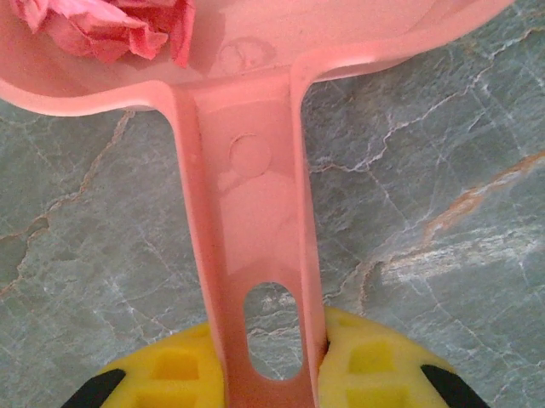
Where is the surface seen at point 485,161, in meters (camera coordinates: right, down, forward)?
(0.064, -0.013, 0.098)

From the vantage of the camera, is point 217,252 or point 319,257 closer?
point 217,252

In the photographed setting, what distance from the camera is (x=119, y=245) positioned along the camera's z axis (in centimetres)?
11.7

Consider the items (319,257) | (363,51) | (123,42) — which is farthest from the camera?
(319,257)

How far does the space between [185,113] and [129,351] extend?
0.101 m

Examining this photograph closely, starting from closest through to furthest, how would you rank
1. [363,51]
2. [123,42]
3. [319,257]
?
[363,51] < [123,42] < [319,257]

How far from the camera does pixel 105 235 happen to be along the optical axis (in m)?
0.117

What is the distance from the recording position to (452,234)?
0.104 meters

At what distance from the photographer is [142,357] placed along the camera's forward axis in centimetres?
6.8

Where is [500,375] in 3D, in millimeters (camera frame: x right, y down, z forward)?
(79, 58, 113)

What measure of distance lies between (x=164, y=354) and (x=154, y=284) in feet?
0.172

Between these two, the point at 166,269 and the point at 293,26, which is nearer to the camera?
the point at 293,26

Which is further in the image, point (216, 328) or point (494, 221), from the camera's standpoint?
point (494, 221)

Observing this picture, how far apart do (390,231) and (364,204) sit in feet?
0.040

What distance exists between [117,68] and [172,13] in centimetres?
2.5

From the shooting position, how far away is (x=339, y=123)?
10.0 centimetres

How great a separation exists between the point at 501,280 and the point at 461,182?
3.6cm

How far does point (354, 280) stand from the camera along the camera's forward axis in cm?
11.1

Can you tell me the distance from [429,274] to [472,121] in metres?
0.049

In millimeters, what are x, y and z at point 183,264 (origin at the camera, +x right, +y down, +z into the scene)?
(-29, 21, 116)

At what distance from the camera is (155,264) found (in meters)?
0.117

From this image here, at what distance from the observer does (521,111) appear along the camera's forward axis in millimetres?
94

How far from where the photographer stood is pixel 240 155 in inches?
3.00
